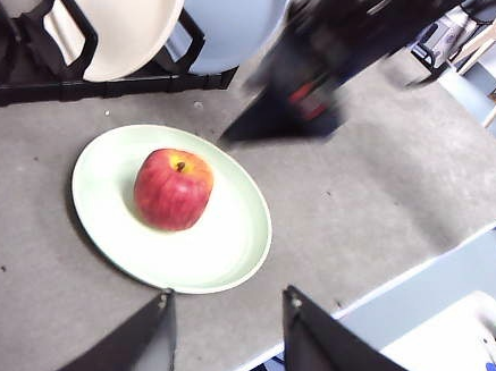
Check: the red apple lies to the left of the end effector? Reply YES or NO.
Answer:
YES
Which direction and how far sideways to align the fingertips with the pale green plate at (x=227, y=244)? Report lengths in centimetres.
Answer:
0.2 cm left
How far forward must the end effector still travel before its fingertips come level with the pale green plate? Report lengths in centimetres.
Answer:
34.5 cm
Can you tell how far the red apple is from the camera? Report lengths in centimetres.
Answer:
44.1 cm
